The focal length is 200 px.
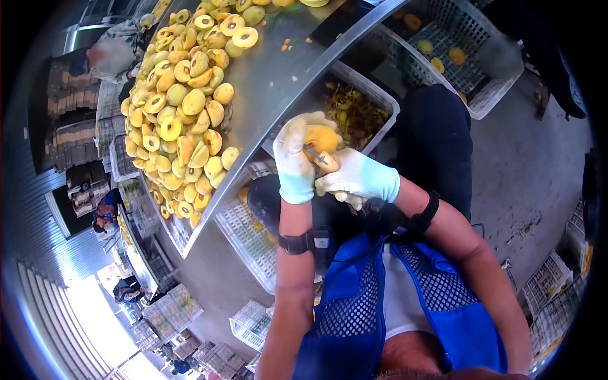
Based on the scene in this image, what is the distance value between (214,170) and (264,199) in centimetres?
19.7

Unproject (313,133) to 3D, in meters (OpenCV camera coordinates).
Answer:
(0.016, -0.094, 0.278)

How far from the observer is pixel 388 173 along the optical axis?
267mm

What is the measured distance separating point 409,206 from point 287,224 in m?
0.207

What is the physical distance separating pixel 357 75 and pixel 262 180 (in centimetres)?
36.3

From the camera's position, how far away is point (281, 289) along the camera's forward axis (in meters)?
0.351

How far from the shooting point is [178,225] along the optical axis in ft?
2.649

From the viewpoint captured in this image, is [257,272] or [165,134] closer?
[165,134]

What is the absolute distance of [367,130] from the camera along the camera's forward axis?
2.109ft

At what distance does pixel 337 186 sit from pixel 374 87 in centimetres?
30.9

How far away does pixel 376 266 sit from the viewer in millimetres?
307

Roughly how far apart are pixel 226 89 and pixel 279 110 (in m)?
0.210

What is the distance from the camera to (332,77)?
67.4 centimetres

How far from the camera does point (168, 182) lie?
1.744ft

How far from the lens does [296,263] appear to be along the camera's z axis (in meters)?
0.347

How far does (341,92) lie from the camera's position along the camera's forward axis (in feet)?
2.223

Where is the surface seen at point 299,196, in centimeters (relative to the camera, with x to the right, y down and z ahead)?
(-0.5, 0.0, 31.3)

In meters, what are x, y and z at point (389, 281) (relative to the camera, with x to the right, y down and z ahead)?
(0.136, 0.132, 0.260)

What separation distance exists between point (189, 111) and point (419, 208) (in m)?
0.555
